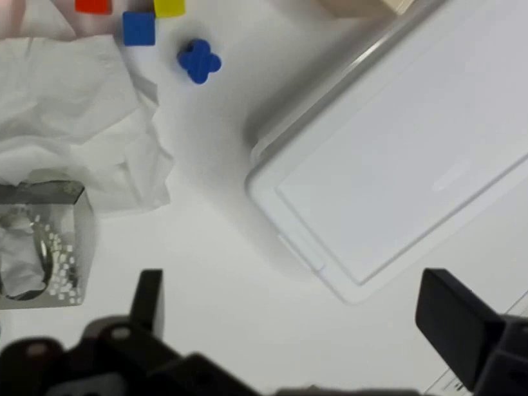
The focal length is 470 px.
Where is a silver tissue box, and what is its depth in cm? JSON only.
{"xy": [65, 264], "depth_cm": 45.6}
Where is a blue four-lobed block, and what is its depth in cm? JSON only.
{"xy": [200, 62], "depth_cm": 48.2}
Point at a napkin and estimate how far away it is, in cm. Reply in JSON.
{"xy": [42, 109], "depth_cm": 45.9}
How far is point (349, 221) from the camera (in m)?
0.488
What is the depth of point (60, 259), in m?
0.454
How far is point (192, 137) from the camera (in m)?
0.555
